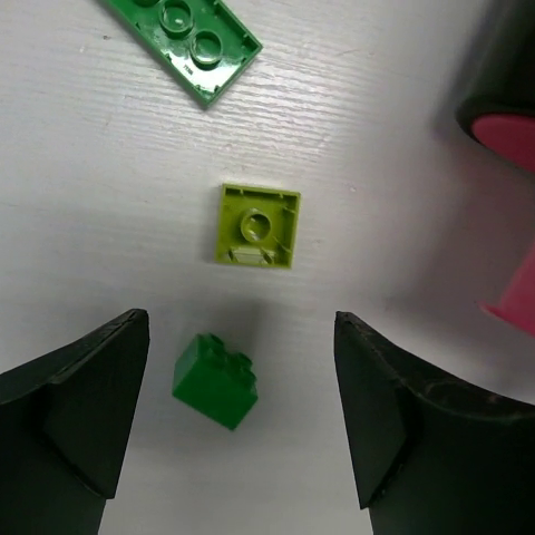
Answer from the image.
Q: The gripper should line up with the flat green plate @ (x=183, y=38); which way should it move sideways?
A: left
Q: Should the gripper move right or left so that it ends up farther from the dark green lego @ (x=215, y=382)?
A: right
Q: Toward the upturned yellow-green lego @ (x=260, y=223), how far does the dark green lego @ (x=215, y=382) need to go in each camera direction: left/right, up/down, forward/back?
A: right 18 mm, up 66 mm, forward 3 mm
